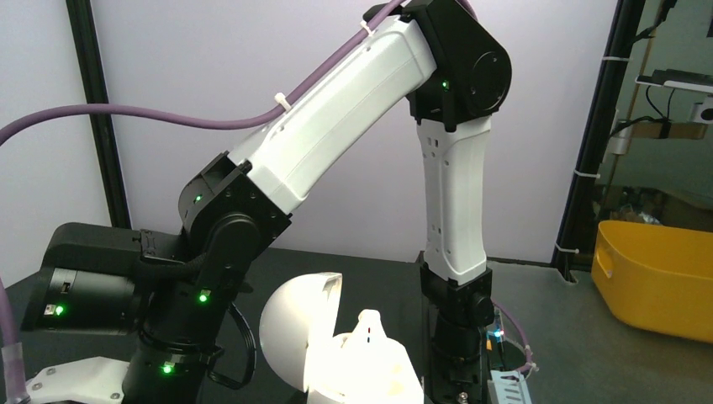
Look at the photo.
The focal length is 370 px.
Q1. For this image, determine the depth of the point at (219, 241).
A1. ~23.8 cm

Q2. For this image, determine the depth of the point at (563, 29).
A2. ~63.9 cm

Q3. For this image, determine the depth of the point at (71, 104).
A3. ~72.1 cm

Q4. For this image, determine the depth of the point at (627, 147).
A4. ~66.7 cm

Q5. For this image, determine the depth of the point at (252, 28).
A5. ~70.7 cm

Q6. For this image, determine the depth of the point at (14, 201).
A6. ~64.5 cm

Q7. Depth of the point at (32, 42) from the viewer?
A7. ~64.7 cm

